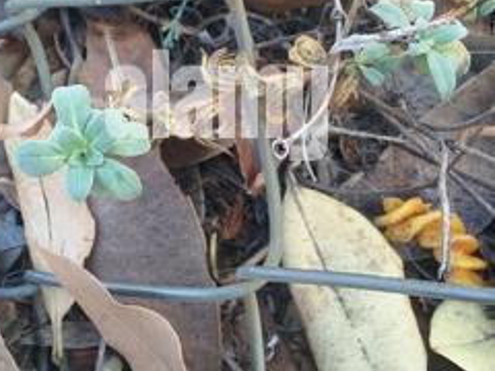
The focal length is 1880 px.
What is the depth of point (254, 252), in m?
0.508
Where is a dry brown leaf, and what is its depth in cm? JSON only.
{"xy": [149, 217], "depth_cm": 49.7}
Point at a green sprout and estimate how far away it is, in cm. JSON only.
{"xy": [87, 147], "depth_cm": 45.4}
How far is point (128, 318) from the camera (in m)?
0.467
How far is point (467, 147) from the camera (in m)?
0.513
